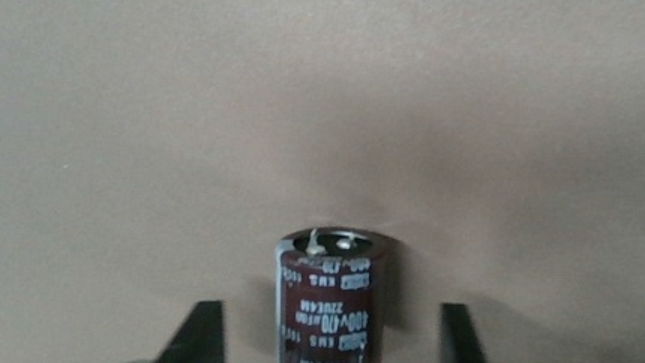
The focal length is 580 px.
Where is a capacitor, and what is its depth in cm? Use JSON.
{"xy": [329, 305], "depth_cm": 14.4}
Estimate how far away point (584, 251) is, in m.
0.160
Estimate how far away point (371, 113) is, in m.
0.165
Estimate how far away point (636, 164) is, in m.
0.154
